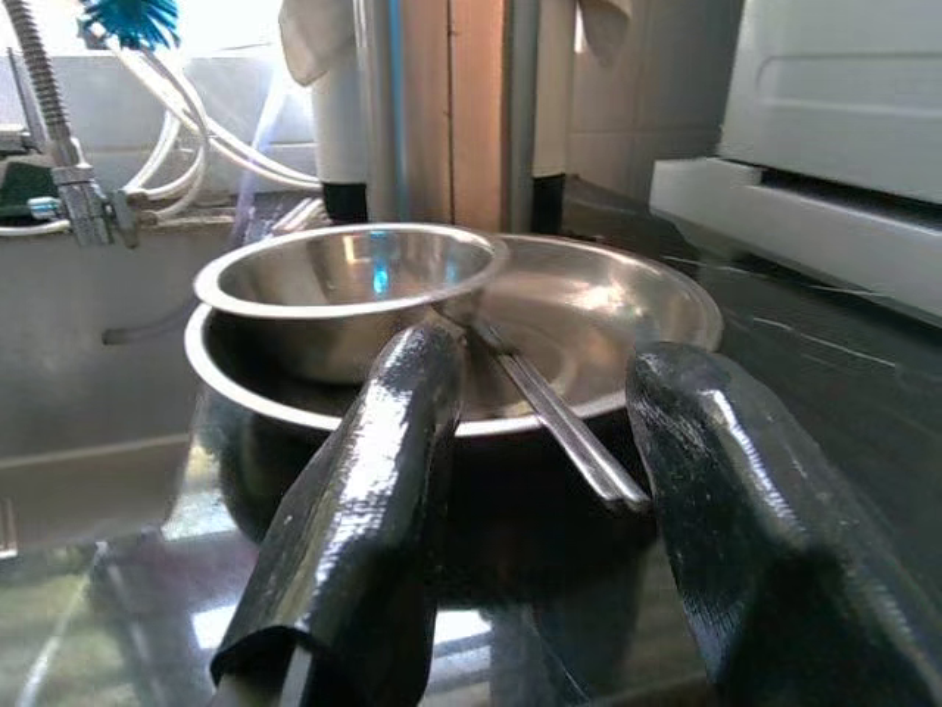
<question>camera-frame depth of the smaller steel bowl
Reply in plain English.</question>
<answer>Around 26.0 cm.</answer>
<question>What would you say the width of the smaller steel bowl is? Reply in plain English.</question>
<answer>Something like 9.3 cm.</answer>
